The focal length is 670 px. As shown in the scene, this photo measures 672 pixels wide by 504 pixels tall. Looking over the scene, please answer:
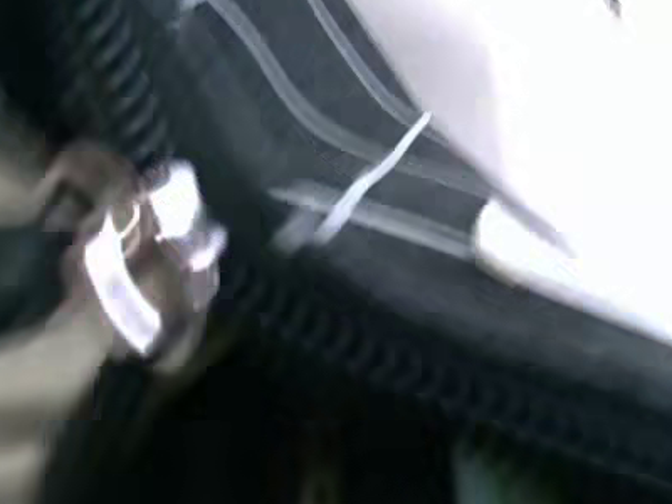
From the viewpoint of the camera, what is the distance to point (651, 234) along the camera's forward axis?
214 mm

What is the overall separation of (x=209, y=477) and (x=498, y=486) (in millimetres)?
28

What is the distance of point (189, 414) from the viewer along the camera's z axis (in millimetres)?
65

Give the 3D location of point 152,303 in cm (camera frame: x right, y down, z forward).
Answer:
(-1.8, 0.5, 6.5)

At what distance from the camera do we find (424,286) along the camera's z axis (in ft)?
0.239

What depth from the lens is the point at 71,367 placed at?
0.128m

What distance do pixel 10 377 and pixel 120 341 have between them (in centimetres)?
7.0

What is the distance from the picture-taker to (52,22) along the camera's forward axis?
0.073 meters

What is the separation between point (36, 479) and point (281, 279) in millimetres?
85

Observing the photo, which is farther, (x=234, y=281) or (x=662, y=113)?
(x=662, y=113)

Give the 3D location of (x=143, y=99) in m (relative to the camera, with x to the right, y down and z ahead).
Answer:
(-0.020, -0.015, 0.069)

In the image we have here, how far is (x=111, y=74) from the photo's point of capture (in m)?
0.069

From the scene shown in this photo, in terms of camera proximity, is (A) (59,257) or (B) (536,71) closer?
(A) (59,257)

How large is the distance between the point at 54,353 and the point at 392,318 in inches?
3.44

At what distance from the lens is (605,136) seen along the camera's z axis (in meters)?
0.209

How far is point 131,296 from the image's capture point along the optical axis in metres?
0.065

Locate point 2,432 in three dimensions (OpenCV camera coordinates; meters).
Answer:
(-0.060, 0.033, 0.120)

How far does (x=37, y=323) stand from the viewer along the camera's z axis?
0.068m

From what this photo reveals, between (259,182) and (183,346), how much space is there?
20mm
